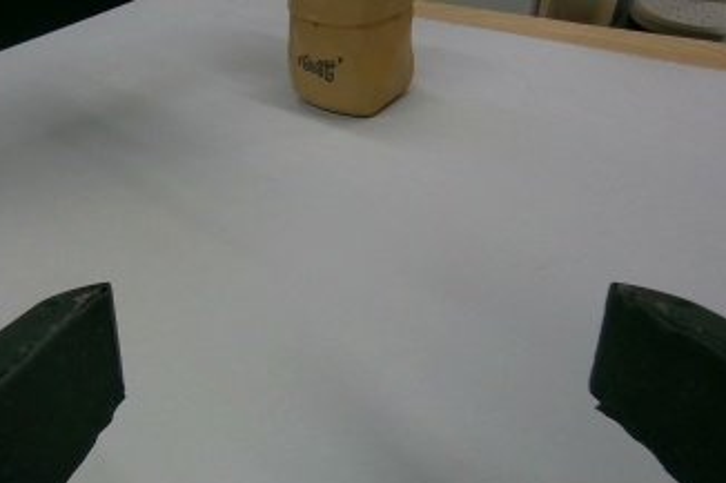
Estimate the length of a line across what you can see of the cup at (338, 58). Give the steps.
True size ~ 8.0 cm
Edges: (288, 58), (413, 58)
Size in pixels = 413 - 288 = 125 px
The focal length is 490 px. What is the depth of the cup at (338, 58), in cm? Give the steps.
Depth = focal length * true size / size in pixels = 490 * 8.0 / 125 = 31.4 cm
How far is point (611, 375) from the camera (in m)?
0.085
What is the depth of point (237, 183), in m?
0.280
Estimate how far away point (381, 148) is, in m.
0.288
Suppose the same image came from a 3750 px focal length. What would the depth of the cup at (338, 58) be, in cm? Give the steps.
Depth = focal length * true size / size in pixels = 3750 * 8.0 / 125 = 240.0 cm
